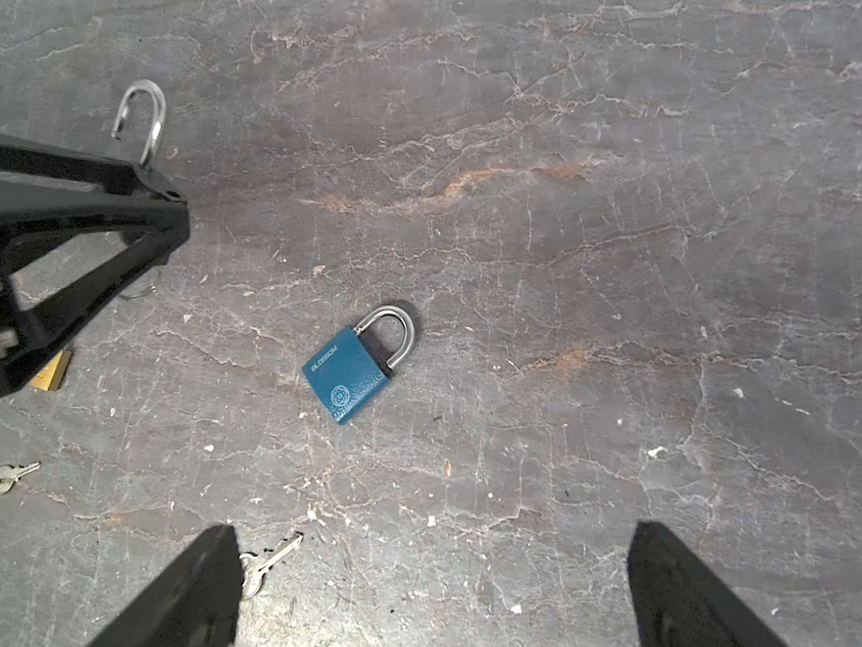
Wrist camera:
[request] If a robot asked for the leftmost of the blue padlock and the small silver key near (x=12, y=471) picked the blue padlock, did it make a mistake?
(A) no (B) yes
[reply] B
[request] After turning the image 90 degrees counterclockwise, is the small silver key near (x=12, y=471) above or below the blue padlock?
(A) above (B) below
[reply] B
